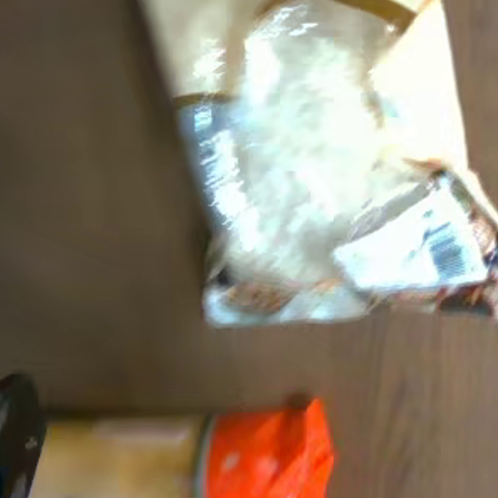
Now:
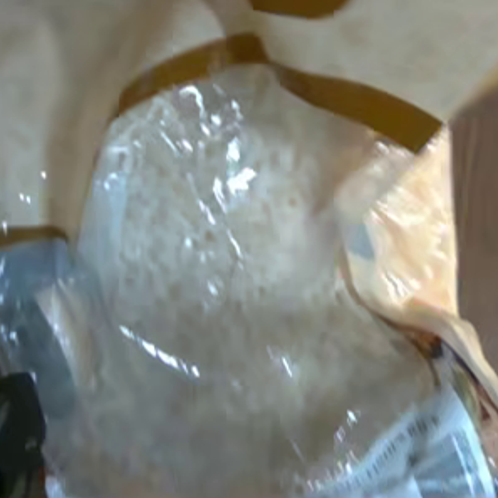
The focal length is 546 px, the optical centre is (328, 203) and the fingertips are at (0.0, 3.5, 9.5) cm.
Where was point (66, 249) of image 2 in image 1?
[232, 105]
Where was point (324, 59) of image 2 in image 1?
out of view
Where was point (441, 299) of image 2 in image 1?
[455, 157]
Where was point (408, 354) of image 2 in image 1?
[422, 173]
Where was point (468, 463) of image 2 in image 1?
[459, 238]
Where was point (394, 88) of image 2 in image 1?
out of view
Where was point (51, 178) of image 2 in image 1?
[225, 67]
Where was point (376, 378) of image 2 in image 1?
[403, 184]
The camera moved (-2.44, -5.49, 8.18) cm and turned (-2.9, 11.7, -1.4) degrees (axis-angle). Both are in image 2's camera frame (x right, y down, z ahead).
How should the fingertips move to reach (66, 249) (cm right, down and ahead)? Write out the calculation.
In image 1: (232, 105)
Lens distortion: small
With the camera's turn undone = (232, 105) rotated by (2.9, -11.7, 1.4) degrees = (112, 65)
Shift in y = 65 - 249 = -184 px
Pixels from centre = 65 - 203 = -138 px
Depth = (focal length × move down - pixels from centre × move ahead) / shift = (546 × (-5.49) - (-138) × 8.18) / (-184) = (-2997.54 - (-1128.84)) / (-184) = -1868.7 / (-184) = 10.2 cm
Right of the camera = (x - centre x) × depth / focal length = (66 - 328) × 10.2 / 546 = -4.9 cm
Down from the camera = (y - centre y) × depth / focal length = (249 - 203) × 10.2 / 546 = 0.9 cm
Offset = (right, down, depth) - fingertips = (-4.9, 0.9, 10.2) - (0.0, 3.5, 9.5) = (-4.9, -2.6, 0.7) cm
Would closing now pinch that exact spot? no
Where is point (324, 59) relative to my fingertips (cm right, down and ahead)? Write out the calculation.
In image 1: out of view, so can't triangulate
Estimated depth ≈ 7.5 cm
Right of the camera = (x - centre x) × depth / focal length = (324 - 328) × 7.5 / 546 = -0.1 cm
Down from the camera = (y - centre y) × depth / focal length = (59 - 203) × 7.5 / 546 = -2.0 cm
Offset = (right, down, depth) - fingertips = (-0.1, -2.0, 7.5) - (0.0, 3.5, 9.5) = (-0.1, -5.5, -2.0) cm
Would closing now pinch that exact spot? no
